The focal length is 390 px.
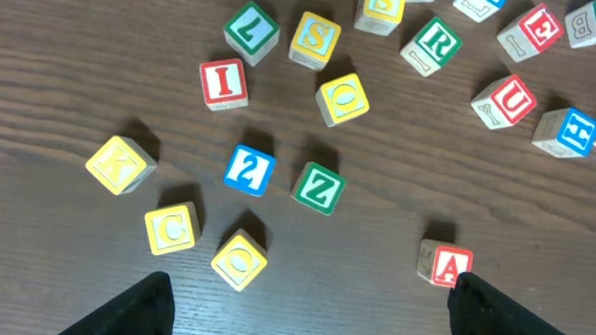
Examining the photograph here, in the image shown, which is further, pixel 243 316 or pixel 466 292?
pixel 243 316

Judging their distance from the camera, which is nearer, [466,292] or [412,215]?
[466,292]

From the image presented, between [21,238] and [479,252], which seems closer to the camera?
[21,238]

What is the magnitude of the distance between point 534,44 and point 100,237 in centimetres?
36.6

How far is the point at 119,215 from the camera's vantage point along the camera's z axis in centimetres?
30.0

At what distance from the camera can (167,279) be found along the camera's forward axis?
96 millimetres

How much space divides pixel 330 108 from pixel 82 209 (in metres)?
0.200

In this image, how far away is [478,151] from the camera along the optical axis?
325mm

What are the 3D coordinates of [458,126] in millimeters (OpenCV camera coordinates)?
(135, -35, 324)

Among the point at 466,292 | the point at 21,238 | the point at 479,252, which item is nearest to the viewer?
the point at 466,292

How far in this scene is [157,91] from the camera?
303 mm

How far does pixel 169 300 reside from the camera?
98 mm

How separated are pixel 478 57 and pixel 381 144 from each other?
0.372 feet

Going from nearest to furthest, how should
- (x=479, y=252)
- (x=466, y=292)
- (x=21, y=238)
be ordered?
(x=466, y=292) < (x=21, y=238) < (x=479, y=252)

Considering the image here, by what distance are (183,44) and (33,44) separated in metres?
0.110

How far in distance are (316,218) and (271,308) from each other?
7.9 cm

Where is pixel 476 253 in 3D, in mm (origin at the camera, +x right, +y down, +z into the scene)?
(150, 72, 325)

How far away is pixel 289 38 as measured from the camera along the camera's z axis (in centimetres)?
31.2

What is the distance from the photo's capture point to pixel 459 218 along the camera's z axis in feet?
1.063

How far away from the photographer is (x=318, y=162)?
31.4 cm

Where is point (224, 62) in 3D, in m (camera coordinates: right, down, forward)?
(-0.052, -0.074, 0.277)

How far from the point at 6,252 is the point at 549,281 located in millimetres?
433

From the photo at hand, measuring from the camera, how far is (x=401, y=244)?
1.048 ft
